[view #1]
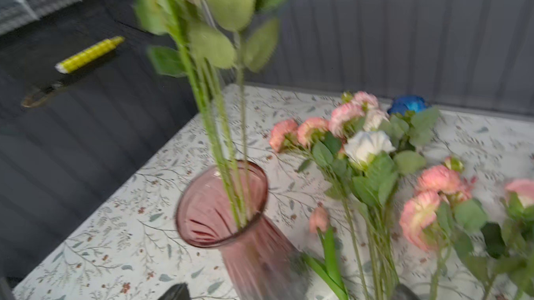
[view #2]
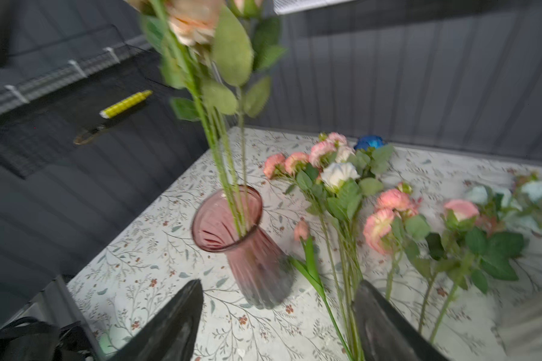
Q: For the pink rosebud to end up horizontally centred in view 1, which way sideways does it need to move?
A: left
